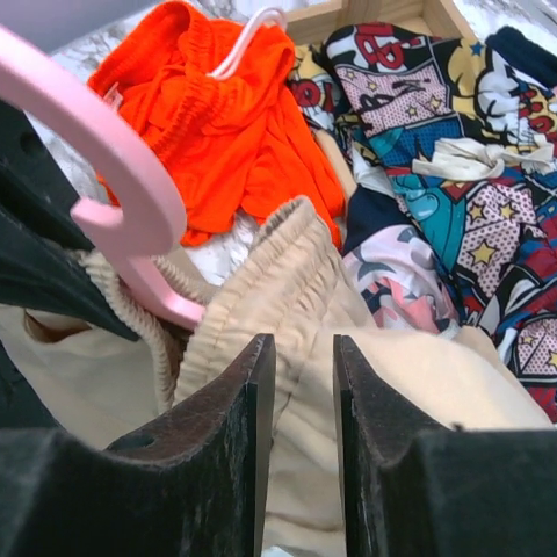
If you covered the right half of this photo with your hand, would most of the white drawstring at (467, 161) still be visible? no
Could a small leftward step, from the camera's view, help line the gripper up with the white drawstring? no
